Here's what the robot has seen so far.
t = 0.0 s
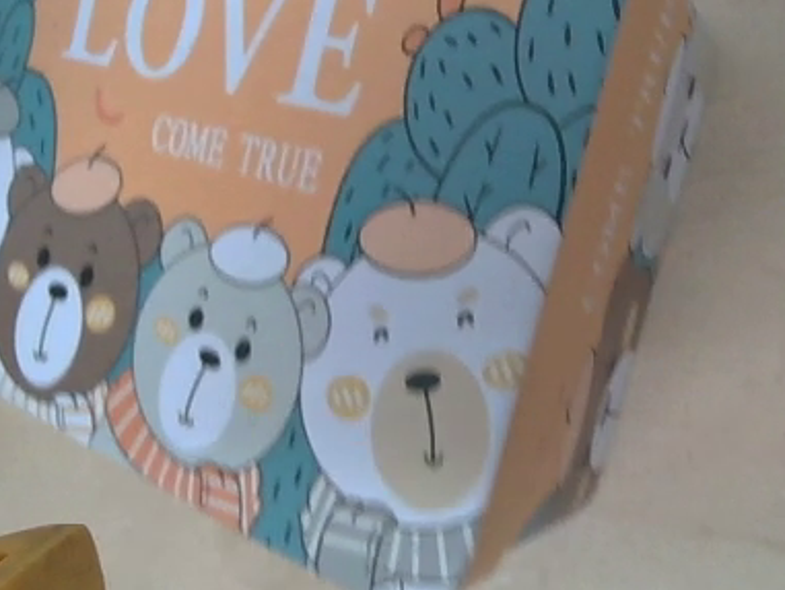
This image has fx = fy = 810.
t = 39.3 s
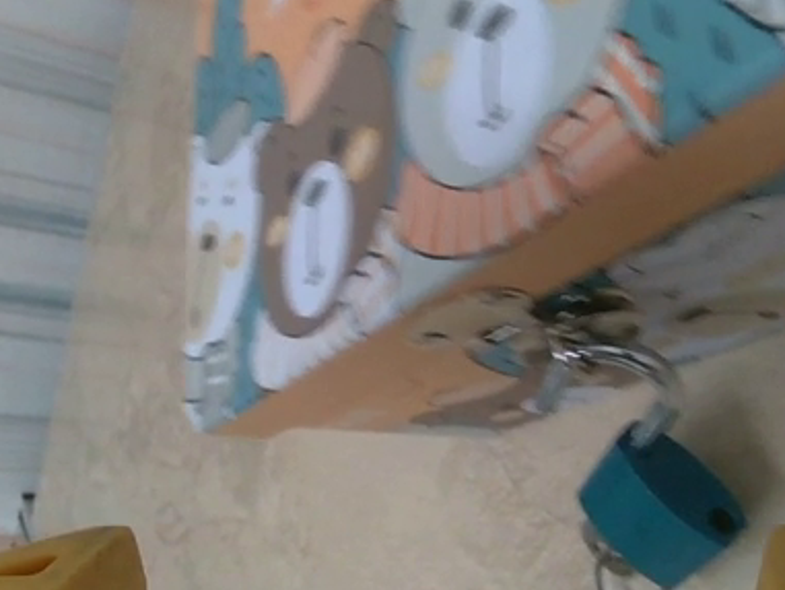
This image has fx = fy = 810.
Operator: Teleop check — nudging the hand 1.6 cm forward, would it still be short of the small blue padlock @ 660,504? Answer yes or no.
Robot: Yes
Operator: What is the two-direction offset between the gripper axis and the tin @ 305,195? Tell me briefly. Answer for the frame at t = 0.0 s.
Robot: Adjust 2.7 cm to the left and 1.8 cm up.
